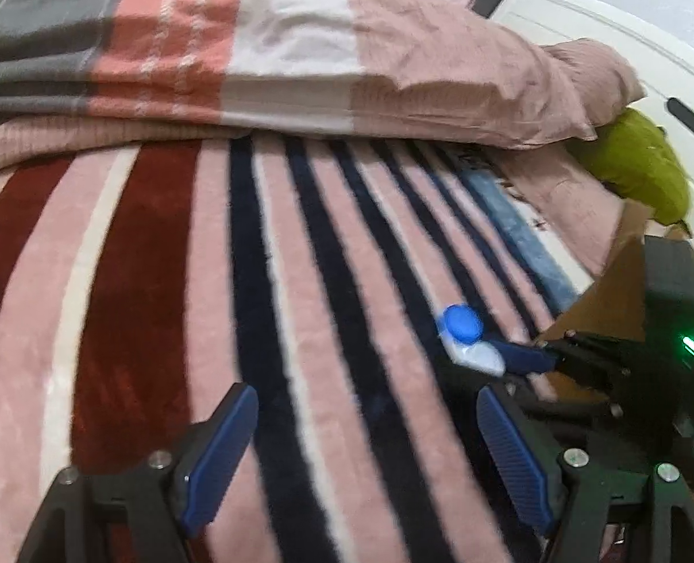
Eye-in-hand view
Question: What depth would a depth sensor at the camera report for the point at (x=373, y=217), in inches?
Answer: 14

Question: How far do you reckon the point at (x=566, y=391) is from the point at (x=130, y=374), in inches?
Answer: 13

Question: Find the depth of the point at (x=604, y=296). [inches]
Answer: 9

Question: So how far away from us is the point at (x=130, y=374) in this picture, in inches?
Answer: 7

Question: Of the point at (x=559, y=49) and the point at (x=100, y=302), which lies nearer to the camera?
Answer: point at (x=100, y=302)

